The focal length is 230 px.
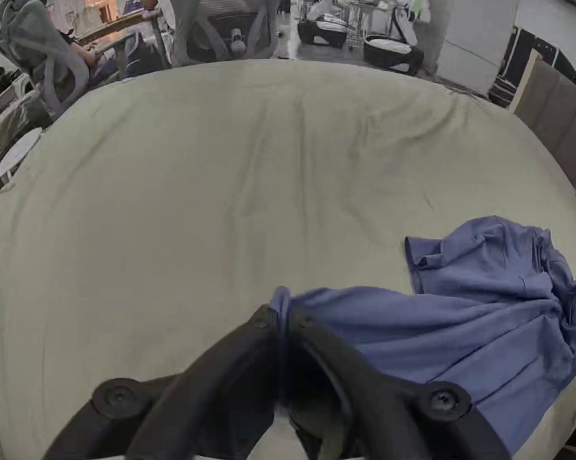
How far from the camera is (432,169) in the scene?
0.325 meters

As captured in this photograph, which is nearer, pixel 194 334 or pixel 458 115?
pixel 194 334

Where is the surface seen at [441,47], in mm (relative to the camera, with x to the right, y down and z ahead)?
(1867, -2098, 1659)

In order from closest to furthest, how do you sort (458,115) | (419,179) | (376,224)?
(376,224) < (419,179) < (458,115)

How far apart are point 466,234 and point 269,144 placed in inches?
12.35

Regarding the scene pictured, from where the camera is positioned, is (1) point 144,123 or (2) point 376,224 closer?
(2) point 376,224

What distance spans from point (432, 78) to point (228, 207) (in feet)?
10.455

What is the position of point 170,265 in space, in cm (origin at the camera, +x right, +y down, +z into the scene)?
(-12.4, 4.0, 21.8)

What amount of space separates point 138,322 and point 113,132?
1.367 feet

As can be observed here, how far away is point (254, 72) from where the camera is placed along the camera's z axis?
0.525m

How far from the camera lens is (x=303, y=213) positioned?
262mm

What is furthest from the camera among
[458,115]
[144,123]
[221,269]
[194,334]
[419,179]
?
[458,115]

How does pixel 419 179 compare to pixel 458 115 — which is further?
pixel 458 115

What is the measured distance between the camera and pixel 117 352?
0.161 meters

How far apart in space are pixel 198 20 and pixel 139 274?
86.9 cm

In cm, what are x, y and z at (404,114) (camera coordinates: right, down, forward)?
(26.8, -25.7, 42.6)

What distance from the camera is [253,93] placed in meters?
0.440

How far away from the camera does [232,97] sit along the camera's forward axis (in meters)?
0.428

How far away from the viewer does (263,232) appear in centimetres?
24.6

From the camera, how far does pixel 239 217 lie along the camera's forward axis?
255 millimetres

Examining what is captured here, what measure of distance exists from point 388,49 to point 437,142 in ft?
7.808

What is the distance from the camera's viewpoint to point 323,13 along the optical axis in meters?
2.127

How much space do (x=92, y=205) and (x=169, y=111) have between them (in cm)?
26.7
